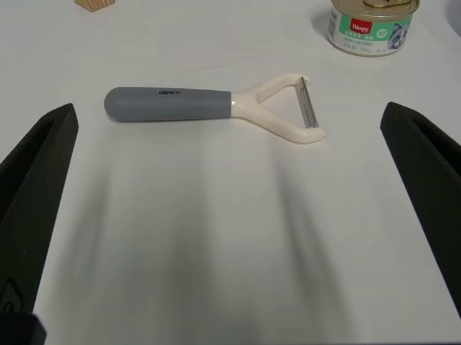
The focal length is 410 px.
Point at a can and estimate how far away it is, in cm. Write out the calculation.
Location: (375, 4)
Edges: (331, 16), (410, 20)
Size in pixels = sqrt((410 - 331)^2 + (20 - 16)^2) = 79 px
Actual size: about 5.7 cm
Distance = focal length * actual size / size in pixels = 410 * 5.7 / 79 = 29.6 cm
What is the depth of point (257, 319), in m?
0.176
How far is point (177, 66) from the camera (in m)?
0.327
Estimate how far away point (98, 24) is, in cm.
39.0
